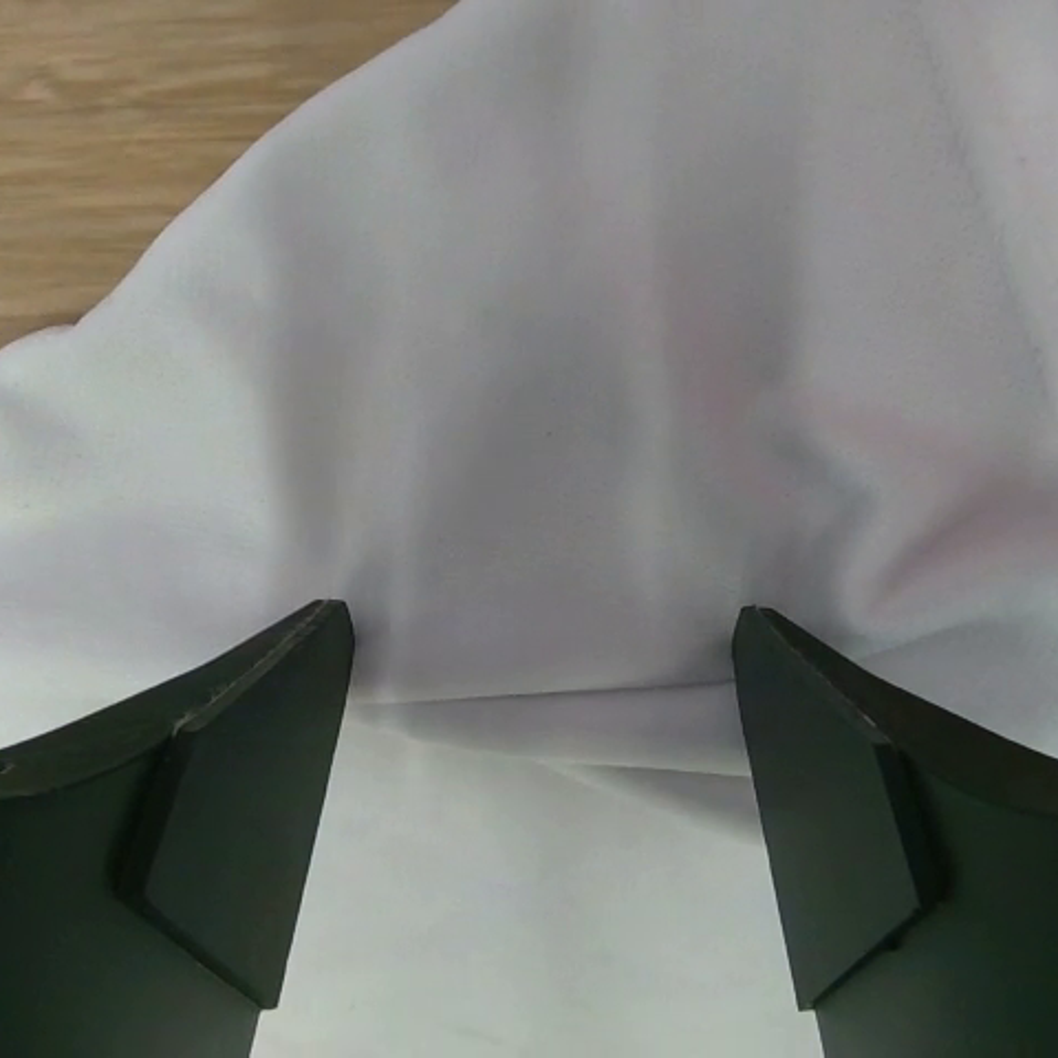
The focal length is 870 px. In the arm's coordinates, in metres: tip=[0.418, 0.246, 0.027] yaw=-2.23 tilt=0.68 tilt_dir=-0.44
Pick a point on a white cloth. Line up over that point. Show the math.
White cloth: pixel (620, 320)
Spot straight below the gripper: (536, 631)
Offset right in the picture ≈ 0.012 m
Offset up in the picture ≈ 0.053 m
Picture right, in the arm's axes = (cos(yaw), sin(yaw)) = (cos(-2.23), sin(-2.23)) = (-0.612, -0.790)
Picture up, in the arm's axes = (-sin(yaw), cos(yaw)) = (0.790, -0.612)
Move = offset right · picture right + offset up · picture up = 0.012 · (-0.612, -0.790) + 0.053 · (0.790, -0.612) = (0.035, -0.042) m
New position = tip + move = (0.418, 0.246) + (0.035, -0.042) = (0.453, 0.204) m
Length of the move = √(0.035² + (-0.042)²) = 0.055 m
Lined up already (within 0.02 m)? 0.055 ≥ 0.02, so no
